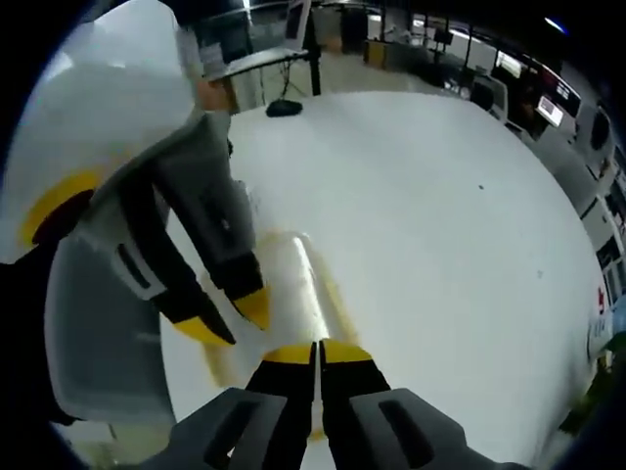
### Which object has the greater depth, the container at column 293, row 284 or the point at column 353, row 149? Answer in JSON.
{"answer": "point at column 353, row 149"}

